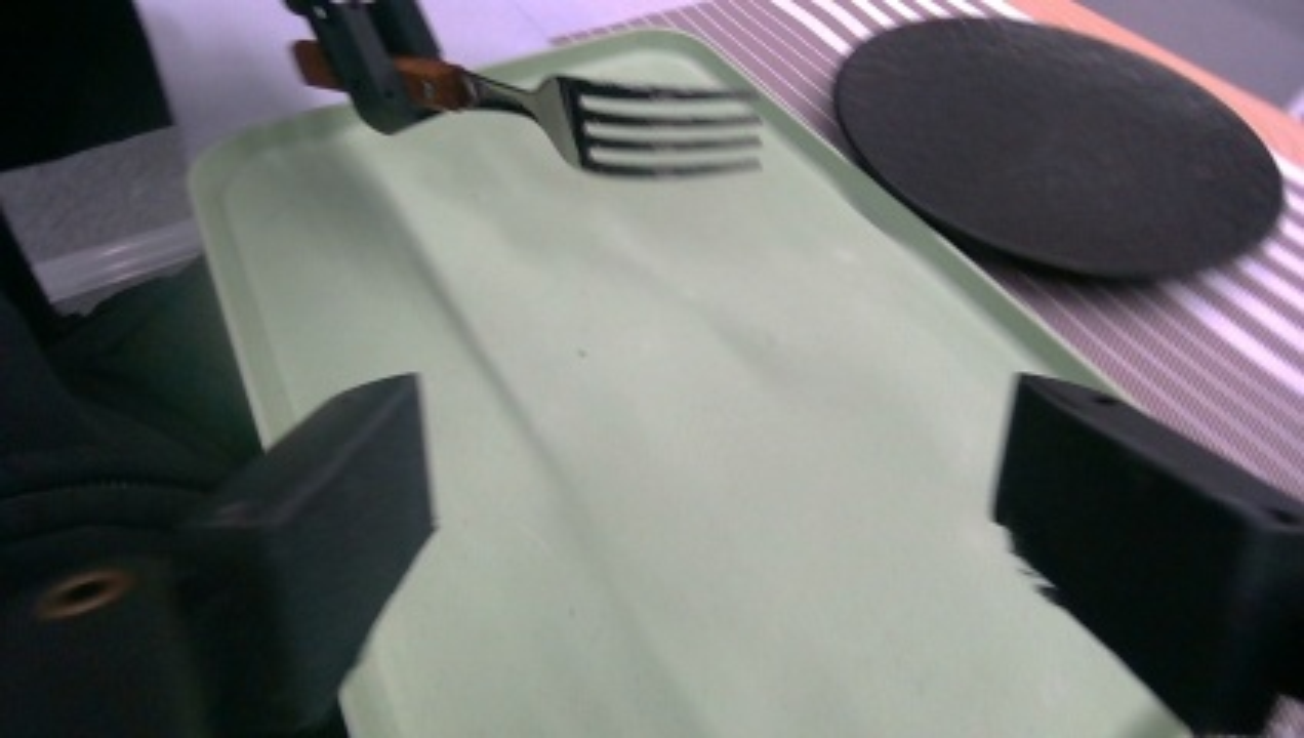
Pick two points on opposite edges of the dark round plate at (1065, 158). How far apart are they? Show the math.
Real size ≈ 20.5 cm
Edges: (833, 96), (1279, 201)
Apparent size = √((1279 - 833)² + (201 - 96)²) = 458 px
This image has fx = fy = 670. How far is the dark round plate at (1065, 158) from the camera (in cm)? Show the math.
Distance from the camera = focal length · real size / apparent size = 670 · 20.5 / 458 = 30.0 cm
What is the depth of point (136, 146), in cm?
142.2
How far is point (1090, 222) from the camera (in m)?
0.30
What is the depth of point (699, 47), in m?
0.37
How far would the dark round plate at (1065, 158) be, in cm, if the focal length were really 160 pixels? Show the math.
Distance from the camera = focal length · real size / apparent size = 160 · 20.5 / 458 = 7.2 cm
